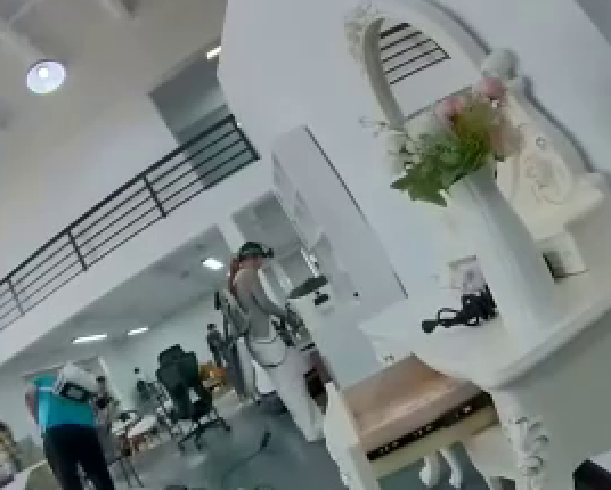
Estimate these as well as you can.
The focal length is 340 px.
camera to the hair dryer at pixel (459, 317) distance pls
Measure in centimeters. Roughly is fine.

64 cm.

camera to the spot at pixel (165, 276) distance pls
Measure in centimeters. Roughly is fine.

490 cm.

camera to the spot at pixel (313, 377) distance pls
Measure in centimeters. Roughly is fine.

336 cm.

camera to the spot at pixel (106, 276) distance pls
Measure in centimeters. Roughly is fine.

437 cm.

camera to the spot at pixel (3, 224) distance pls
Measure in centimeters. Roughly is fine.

436 cm.

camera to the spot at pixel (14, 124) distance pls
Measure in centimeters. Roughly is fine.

448 cm.

